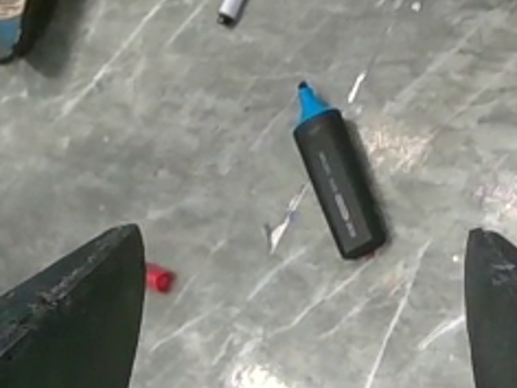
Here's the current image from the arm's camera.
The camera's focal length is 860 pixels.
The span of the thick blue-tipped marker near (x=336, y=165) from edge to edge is 0.028 m.
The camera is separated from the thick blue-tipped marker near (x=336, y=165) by 0.419 m.
